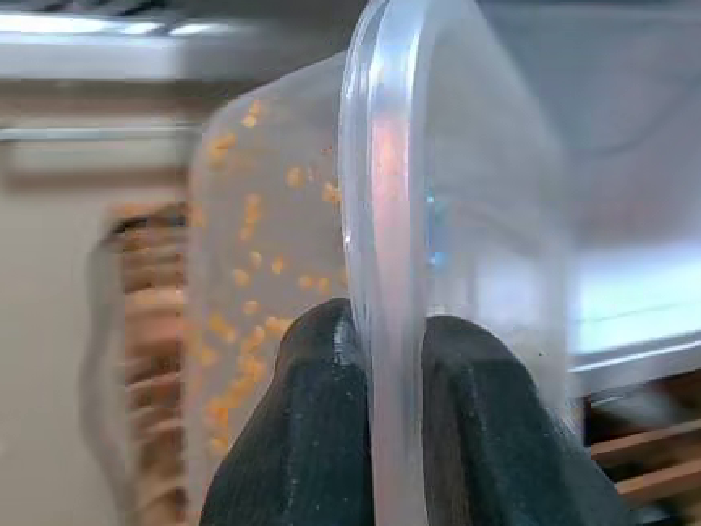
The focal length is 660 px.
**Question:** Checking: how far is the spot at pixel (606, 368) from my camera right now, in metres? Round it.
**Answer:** 0.38 m or so.

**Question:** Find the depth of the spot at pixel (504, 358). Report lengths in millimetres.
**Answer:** The spot at pixel (504, 358) sits about 76 mm away.

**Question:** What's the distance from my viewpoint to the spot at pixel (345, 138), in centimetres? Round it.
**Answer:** Its depth is about 10 cm.

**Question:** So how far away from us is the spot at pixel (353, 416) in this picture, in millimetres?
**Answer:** The spot at pixel (353, 416) sits about 69 mm away.

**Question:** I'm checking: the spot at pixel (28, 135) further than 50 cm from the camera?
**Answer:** Yes

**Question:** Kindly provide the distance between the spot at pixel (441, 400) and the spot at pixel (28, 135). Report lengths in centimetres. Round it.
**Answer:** That's roughly 63 cm.

